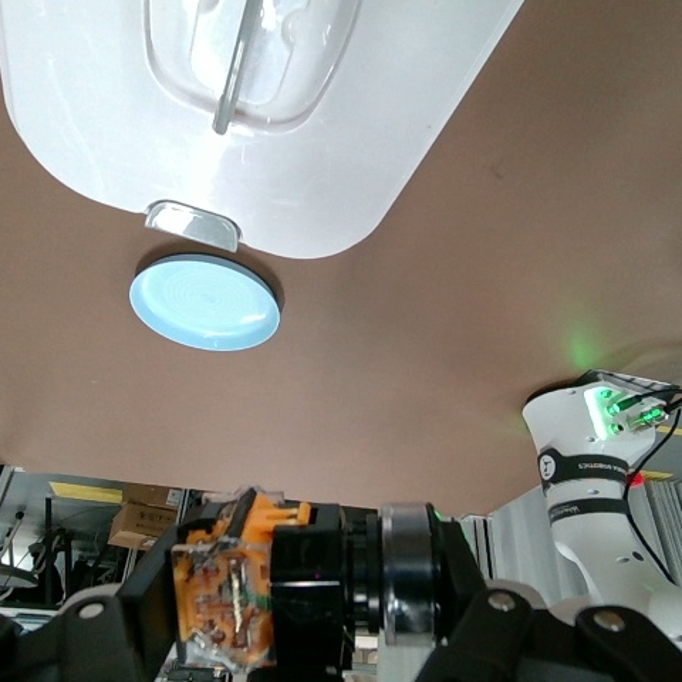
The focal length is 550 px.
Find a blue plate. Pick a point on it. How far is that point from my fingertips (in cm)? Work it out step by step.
Where the fingertips would meet: at (312, 543), depth ≈ 16.4 cm
Blue plate: at (205, 301), depth ≈ 71.3 cm
Forward = object depth - fingertip depth = 71.3 - 16.4 = 54.9 cm
Right of the fingertips ≈ -17.5 cm
Down from the fingertips ≈ -11.3 cm
Distance = √(forward² + right² + down²) = √(54.9² + (-17.5)² + (-11.3)²) = 58.7 cm
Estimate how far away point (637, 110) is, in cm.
47.2
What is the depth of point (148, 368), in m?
0.871
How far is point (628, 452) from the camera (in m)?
0.798
